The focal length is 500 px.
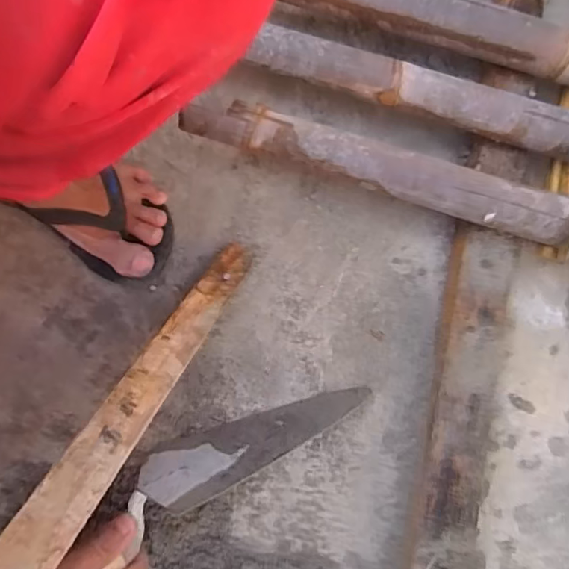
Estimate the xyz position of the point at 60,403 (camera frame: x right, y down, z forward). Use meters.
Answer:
(-0.224, 0.110, 0.519)

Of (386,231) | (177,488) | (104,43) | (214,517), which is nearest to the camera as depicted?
(104,43)

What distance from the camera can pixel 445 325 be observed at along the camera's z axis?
20.75 inches

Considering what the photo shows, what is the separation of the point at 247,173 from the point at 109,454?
0.333 m

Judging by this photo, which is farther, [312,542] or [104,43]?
[312,542]

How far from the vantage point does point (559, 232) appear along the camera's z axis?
0.490 meters

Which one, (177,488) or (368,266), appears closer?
(177,488)

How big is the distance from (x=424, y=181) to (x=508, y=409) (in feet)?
0.814

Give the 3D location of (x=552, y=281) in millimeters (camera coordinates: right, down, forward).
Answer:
(295, -12, 568)

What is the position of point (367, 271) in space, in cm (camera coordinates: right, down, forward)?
(9.1, -2.2, 55.6)

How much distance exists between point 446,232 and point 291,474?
30.1 centimetres

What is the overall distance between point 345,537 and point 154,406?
0.248m

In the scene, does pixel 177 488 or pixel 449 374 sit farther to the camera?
pixel 449 374

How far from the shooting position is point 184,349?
0.424 meters

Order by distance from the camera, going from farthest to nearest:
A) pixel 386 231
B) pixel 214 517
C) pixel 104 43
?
pixel 386 231
pixel 214 517
pixel 104 43

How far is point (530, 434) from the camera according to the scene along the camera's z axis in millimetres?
545

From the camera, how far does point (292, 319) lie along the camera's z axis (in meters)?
0.544

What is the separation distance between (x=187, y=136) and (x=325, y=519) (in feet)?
1.396

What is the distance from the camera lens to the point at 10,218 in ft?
1.748

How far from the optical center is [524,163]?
546mm

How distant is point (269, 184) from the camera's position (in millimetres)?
565

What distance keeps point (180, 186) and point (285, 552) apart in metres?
0.375

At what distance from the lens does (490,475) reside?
53.4cm
